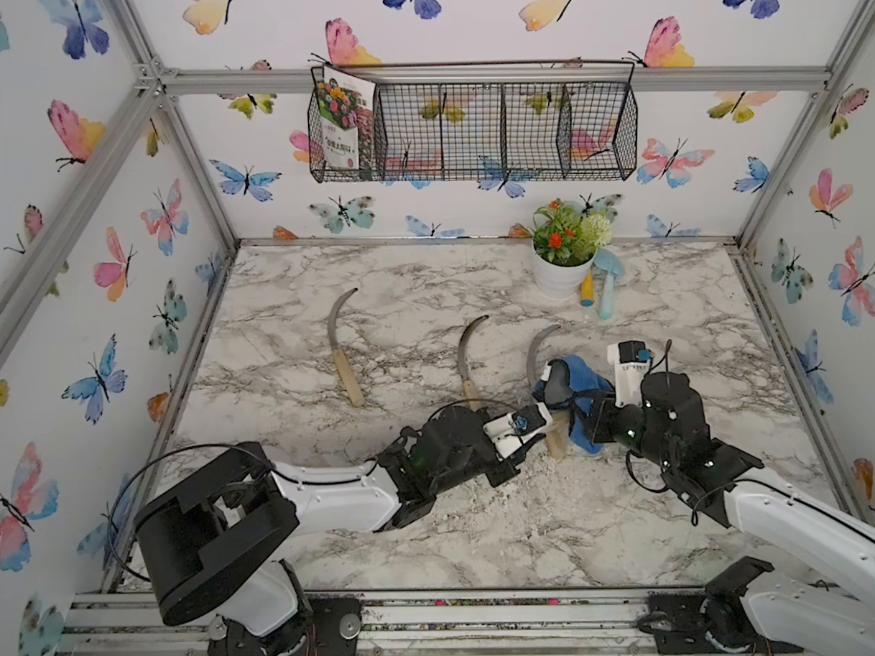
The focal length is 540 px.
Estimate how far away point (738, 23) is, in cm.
89.5
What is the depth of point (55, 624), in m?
0.742
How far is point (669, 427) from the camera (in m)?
0.649
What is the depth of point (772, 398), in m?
0.982
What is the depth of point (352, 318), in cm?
109.9
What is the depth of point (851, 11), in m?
0.882
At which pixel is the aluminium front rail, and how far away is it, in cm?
(110, 627), 76.0 cm
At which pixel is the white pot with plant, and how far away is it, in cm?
(565, 244), 102.7 cm
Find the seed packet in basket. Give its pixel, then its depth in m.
(342, 99), 0.894 m
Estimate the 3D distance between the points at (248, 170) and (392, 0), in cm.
46.9
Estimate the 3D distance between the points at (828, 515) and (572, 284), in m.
0.645
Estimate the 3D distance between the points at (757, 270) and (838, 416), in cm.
36.7
